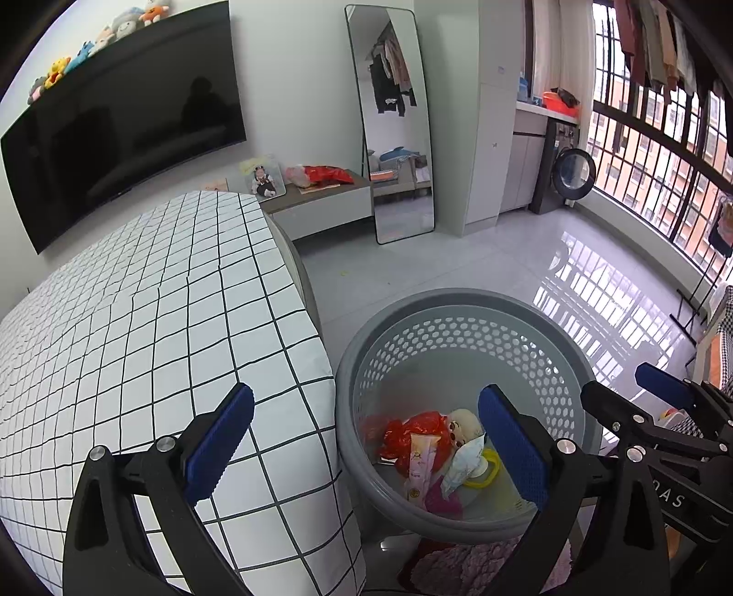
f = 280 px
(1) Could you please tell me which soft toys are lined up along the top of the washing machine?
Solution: The soft toys are actually lined up along the top of the large dark screen, not the washing machine.
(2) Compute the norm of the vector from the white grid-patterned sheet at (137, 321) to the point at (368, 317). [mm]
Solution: Roughly 1003 mm.
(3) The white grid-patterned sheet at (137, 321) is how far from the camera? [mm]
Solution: Roughly 258 mm.
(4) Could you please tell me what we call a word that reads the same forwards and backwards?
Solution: A palindrome
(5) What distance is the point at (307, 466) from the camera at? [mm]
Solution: Roughly 160 mm.
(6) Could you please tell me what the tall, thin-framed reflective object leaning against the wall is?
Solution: A standing mirror
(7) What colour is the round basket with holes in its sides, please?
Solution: Grey
